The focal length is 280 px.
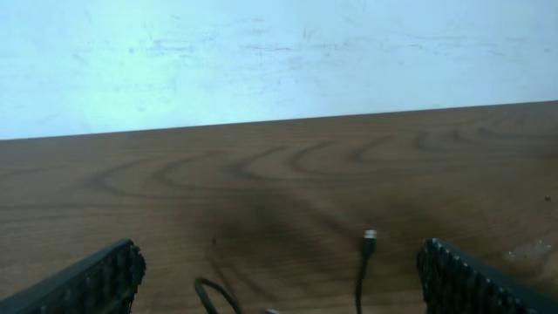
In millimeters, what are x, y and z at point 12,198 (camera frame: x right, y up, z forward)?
(-348, -54, 364)

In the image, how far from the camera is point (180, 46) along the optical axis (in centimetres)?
38.1

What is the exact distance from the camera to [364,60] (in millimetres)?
466

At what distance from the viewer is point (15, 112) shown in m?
0.396

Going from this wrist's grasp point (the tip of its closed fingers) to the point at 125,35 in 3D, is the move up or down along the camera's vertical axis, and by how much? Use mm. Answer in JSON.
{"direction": "up", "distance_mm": 188}

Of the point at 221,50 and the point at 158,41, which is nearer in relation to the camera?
the point at 158,41

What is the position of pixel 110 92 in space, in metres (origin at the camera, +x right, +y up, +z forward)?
(-0.246, 0.094, 0.405)

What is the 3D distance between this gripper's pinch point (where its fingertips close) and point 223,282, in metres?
0.262

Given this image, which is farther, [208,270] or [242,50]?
[242,50]

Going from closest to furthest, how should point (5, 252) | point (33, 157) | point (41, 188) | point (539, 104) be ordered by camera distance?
point (5, 252) < point (41, 188) < point (33, 157) < point (539, 104)

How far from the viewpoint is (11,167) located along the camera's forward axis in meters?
0.394

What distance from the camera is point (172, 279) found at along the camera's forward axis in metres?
0.321

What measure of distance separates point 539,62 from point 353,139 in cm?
41.9

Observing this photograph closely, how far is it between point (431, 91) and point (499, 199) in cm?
22.9

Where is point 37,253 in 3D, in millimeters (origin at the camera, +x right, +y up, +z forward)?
(-281, -111, 323)

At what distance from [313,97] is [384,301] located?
328mm

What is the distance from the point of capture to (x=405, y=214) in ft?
1.354

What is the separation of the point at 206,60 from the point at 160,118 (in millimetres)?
128

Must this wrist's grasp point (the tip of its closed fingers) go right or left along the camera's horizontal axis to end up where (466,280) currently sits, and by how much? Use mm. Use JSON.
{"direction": "right", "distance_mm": 48}

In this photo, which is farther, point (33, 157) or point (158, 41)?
point (33, 157)

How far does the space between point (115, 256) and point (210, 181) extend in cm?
33.8

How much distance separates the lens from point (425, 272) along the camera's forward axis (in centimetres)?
9.0

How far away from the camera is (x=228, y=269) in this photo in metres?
0.335

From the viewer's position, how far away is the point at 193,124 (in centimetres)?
48.3

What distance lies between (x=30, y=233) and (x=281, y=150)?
13.58 inches

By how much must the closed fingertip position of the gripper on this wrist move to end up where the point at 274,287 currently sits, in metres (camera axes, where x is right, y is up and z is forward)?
(-0.007, -0.117, 0.232)

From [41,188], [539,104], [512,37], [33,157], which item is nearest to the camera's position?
[41,188]
